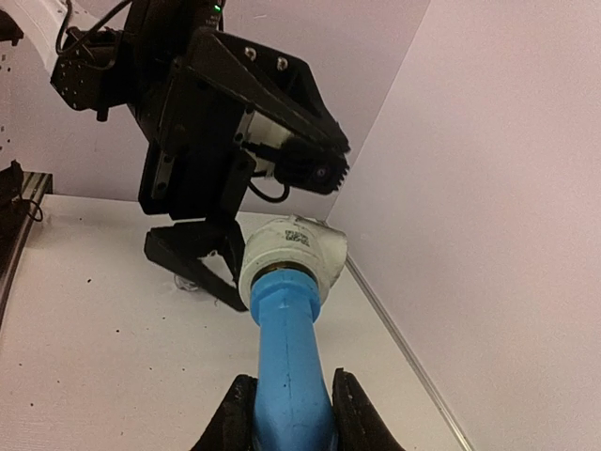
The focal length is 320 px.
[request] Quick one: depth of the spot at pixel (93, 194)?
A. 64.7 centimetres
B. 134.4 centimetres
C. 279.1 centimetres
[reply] A. 64.7 centimetres
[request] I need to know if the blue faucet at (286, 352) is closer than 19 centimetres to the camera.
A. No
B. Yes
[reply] B. Yes
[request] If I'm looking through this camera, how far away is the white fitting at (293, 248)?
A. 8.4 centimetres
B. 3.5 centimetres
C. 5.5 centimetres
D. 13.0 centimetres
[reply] D. 13.0 centimetres
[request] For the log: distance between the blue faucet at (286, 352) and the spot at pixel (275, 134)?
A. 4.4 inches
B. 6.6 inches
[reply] B. 6.6 inches
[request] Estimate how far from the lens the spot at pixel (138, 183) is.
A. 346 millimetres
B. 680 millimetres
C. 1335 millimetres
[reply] B. 680 millimetres
